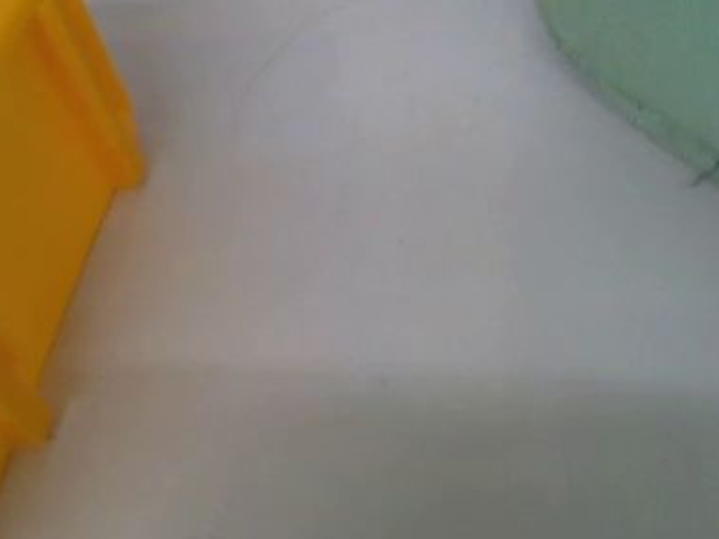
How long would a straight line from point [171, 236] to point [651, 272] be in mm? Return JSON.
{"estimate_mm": 137}
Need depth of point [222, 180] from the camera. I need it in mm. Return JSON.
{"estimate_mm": 239}
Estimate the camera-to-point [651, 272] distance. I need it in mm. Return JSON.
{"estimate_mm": 198}
